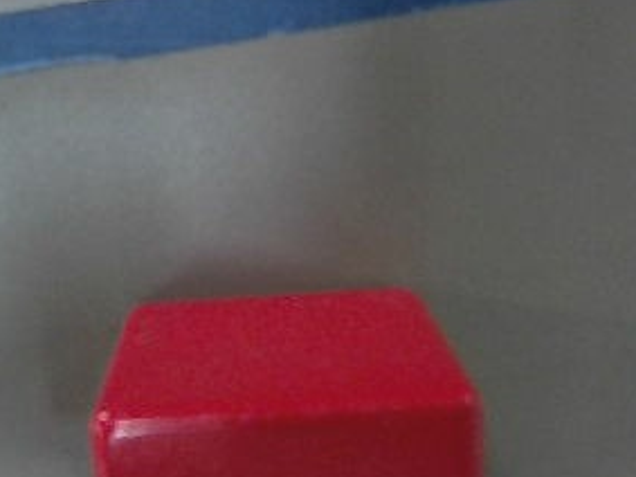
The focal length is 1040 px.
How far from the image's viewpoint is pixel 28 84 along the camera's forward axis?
16.8 cm

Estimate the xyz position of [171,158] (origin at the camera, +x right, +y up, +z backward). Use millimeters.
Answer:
(-24, 13, -172)

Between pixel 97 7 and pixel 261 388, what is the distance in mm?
69

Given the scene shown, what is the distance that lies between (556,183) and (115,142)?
0.242 feet

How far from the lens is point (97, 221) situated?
0.570 feet

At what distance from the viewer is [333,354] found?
14.9 cm

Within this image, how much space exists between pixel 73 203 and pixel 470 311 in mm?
70

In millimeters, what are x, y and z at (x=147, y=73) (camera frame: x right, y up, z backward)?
(-28, 27, -169)

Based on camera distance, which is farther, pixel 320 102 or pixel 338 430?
pixel 320 102

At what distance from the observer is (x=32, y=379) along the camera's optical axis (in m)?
0.179

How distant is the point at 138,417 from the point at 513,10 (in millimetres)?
90

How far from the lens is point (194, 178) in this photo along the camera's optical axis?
0.173 meters

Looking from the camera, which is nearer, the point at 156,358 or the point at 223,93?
the point at 156,358

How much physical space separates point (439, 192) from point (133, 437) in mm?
73

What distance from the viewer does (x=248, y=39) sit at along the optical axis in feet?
0.554

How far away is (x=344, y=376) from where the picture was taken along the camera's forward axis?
0.141 m

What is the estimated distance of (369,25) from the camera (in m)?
0.170

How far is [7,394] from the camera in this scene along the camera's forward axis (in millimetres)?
179

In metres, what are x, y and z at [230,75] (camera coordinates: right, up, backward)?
(-0.014, 0.026, -0.170)

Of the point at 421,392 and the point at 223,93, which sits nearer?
the point at 421,392

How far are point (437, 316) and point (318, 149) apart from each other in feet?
0.117
